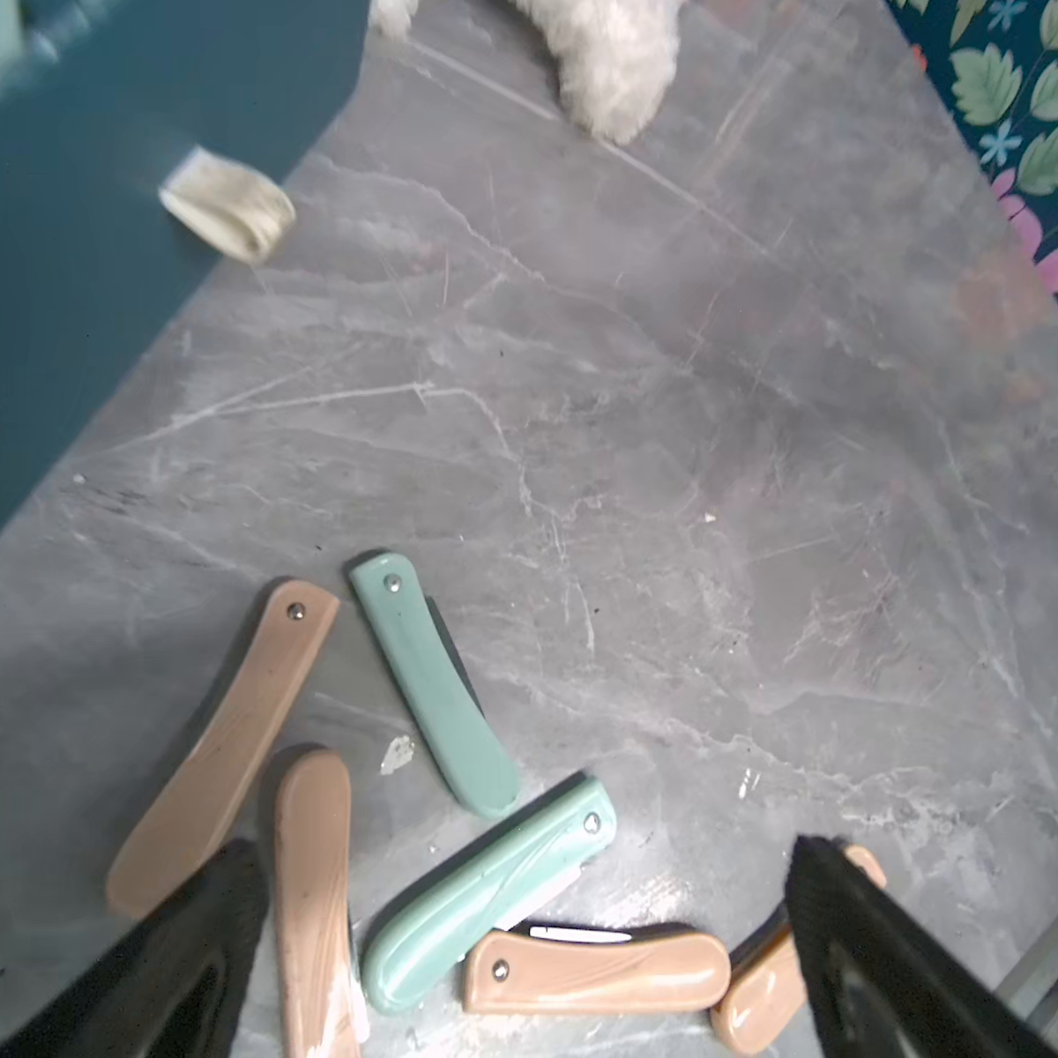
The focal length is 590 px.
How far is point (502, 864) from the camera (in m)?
0.202
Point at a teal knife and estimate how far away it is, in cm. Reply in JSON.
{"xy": [475, 765], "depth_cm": 21.1}
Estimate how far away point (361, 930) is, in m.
0.187
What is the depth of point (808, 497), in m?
0.328
